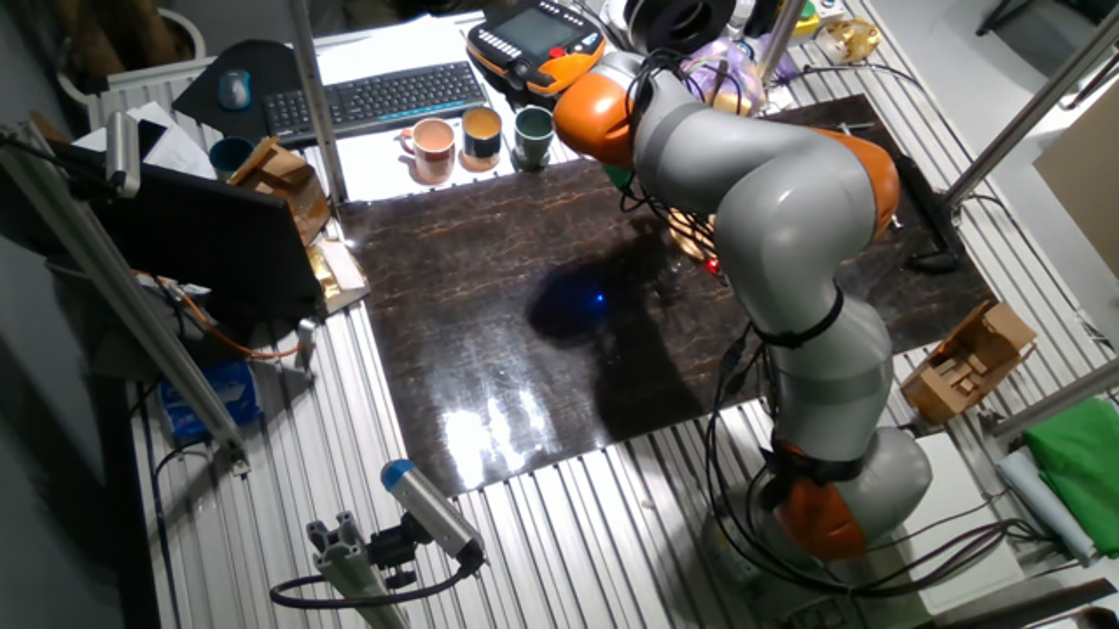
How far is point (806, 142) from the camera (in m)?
0.88
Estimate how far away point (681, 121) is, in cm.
97.2
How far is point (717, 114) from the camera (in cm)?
96.5
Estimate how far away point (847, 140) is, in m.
0.87
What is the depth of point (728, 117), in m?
0.96
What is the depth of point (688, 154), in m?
0.95
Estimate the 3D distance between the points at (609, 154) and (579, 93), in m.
0.10
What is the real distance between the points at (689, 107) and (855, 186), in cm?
25.6
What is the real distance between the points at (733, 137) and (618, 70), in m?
0.26
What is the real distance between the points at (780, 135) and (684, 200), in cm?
13.6
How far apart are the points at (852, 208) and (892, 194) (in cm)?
6.9
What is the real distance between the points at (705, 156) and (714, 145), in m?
0.02
